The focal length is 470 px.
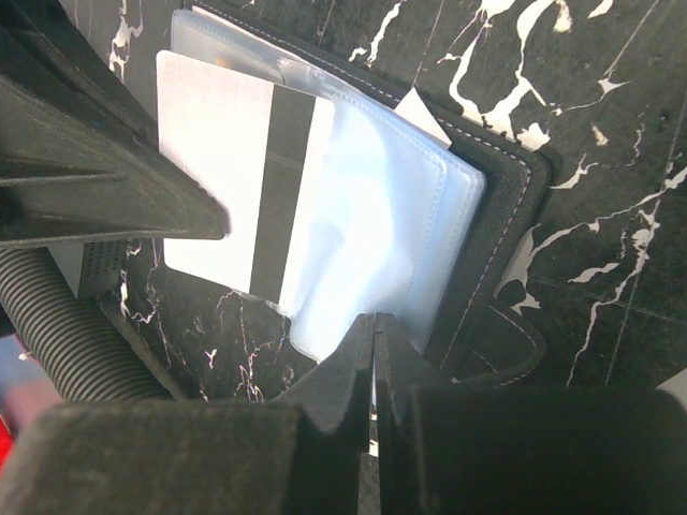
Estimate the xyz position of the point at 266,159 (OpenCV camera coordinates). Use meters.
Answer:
(-0.024, -0.031, 0.150)

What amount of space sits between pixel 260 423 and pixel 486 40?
111 millimetres

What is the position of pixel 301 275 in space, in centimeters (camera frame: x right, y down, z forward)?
(-1.5, 0.6, 16.7)

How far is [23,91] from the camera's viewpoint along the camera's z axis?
0.135 meters

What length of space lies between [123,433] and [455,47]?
0.117m

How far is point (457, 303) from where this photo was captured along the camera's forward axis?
0.417 ft

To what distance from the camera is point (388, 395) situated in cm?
8.0

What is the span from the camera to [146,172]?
0.508ft

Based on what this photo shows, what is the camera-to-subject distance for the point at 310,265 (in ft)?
0.532

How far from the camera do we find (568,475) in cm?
2.9

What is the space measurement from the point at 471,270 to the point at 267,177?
73mm

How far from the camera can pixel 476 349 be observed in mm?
135

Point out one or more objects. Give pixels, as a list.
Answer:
- clear sleeve (376, 215)

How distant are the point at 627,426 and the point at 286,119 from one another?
12.8 centimetres

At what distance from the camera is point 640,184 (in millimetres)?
97

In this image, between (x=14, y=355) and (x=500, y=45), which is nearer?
(x=500, y=45)

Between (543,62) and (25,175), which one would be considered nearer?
(543,62)

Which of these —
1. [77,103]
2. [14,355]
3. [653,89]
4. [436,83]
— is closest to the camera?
[653,89]
